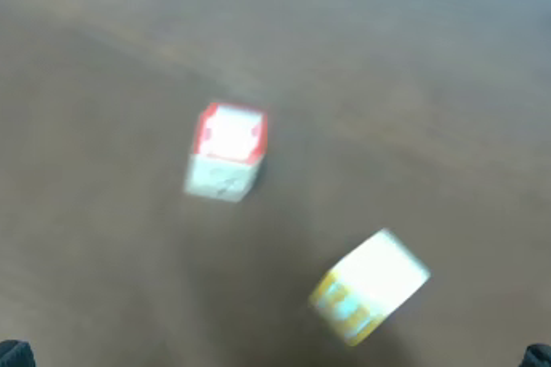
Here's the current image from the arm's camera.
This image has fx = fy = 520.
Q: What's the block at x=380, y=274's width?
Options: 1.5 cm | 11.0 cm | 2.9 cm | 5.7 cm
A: 2.9 cm
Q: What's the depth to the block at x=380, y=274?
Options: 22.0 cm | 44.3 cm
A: 22.0 cm
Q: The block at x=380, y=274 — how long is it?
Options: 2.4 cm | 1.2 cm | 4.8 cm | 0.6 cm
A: 4.8 cm
